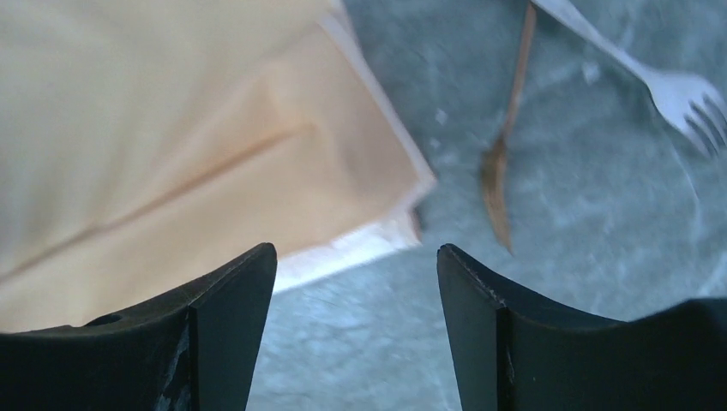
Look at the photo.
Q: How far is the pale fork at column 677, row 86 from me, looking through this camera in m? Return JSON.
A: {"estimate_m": 0.174}
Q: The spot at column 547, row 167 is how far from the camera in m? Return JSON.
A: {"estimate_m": 0.202}
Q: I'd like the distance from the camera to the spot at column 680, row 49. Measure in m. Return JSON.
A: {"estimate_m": 0.183}
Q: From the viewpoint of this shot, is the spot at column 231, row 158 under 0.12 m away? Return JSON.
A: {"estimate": false}
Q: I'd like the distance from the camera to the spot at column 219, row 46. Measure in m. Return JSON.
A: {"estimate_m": 0.206}
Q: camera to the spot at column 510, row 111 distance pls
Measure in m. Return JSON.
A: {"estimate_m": 0.198}
